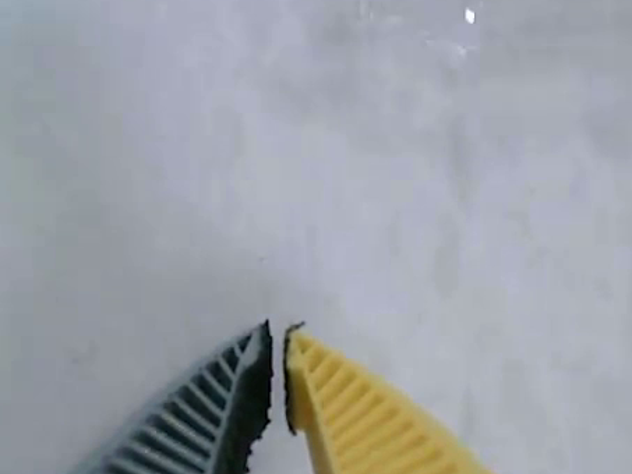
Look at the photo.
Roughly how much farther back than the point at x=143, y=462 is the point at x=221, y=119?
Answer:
3.0 inches.
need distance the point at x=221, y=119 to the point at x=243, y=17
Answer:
1.1 inches.
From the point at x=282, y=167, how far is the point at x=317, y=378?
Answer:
2.5 inches.
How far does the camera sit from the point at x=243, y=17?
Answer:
6.6 inches.
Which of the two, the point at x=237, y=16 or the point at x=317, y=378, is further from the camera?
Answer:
The point at x=237, y=16.
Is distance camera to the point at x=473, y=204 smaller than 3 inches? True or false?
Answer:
False.
